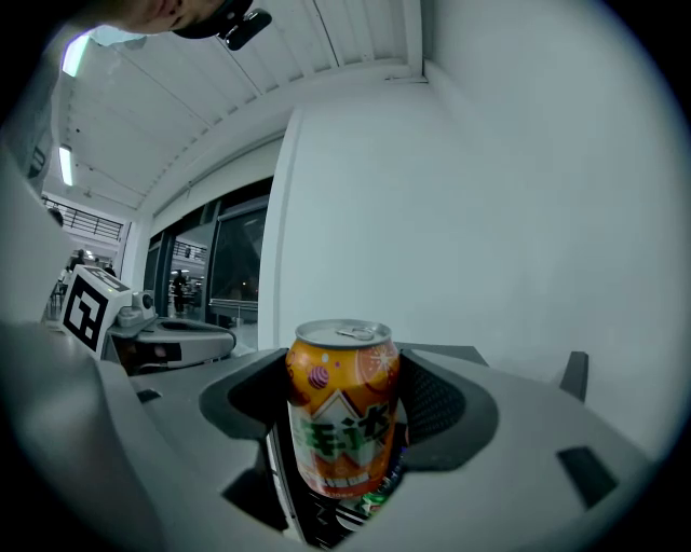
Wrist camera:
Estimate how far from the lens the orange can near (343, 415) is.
6.0 cm
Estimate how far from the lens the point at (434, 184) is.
58.9 cm
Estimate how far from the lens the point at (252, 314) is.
101.5 cm
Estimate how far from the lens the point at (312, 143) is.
79.3 cm
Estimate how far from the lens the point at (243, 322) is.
109.3 cm
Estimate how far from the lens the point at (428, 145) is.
61.8 cm
